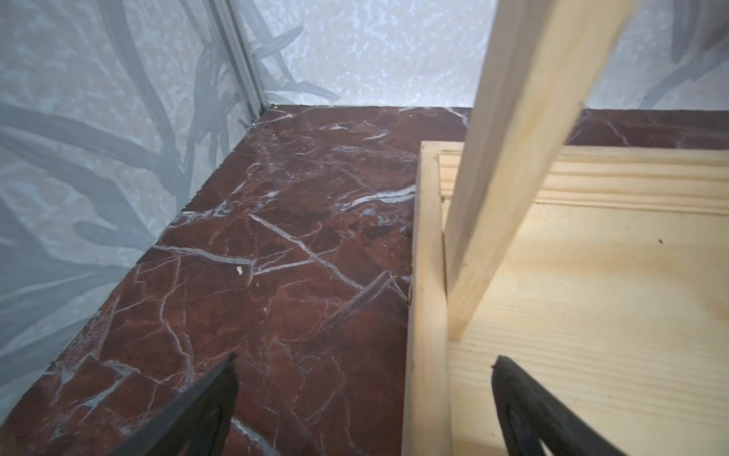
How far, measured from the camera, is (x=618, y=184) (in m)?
0.21

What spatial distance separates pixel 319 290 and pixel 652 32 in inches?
19.13

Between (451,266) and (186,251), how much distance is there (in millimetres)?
228

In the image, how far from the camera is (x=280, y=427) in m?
0.14

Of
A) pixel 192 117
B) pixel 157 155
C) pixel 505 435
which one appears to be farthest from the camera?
pixel 192 117

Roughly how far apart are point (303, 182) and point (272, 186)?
0.112 ft

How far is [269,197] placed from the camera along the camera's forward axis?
27.0cm

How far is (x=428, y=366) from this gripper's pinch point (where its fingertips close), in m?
0.03

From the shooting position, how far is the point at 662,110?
13.10 inches

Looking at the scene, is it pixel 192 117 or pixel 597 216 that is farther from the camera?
pixel 192 117

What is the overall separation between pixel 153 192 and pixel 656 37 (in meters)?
0.63

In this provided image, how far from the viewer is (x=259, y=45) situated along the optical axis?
392 millimetres

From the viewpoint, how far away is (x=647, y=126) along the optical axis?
0.31 m

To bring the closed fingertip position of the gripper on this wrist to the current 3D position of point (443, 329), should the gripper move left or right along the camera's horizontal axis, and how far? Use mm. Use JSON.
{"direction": "right", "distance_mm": 37}

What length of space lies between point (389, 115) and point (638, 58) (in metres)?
0.33

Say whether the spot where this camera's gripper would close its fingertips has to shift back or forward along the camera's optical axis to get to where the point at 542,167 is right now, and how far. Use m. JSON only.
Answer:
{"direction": "back", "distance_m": 0.022}

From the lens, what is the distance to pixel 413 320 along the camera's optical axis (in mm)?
122

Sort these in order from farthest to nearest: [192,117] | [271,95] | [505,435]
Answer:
[271,95], [192,117], [505,435]

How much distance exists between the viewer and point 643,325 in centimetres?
15.9

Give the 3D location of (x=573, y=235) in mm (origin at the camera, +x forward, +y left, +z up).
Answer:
(206, -170, -7)

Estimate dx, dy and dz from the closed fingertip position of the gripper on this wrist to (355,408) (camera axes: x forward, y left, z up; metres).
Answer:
(0.046, 0.005, -0.043)

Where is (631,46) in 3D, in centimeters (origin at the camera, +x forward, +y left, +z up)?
(32.4, -34.2, 21.4)

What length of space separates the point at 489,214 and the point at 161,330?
224 mm

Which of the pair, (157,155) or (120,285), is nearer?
(120,285)

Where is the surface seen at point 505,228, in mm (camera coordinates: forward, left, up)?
(90, -50, -1)

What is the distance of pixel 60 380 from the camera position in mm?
167

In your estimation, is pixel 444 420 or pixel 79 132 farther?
pixel 79 132
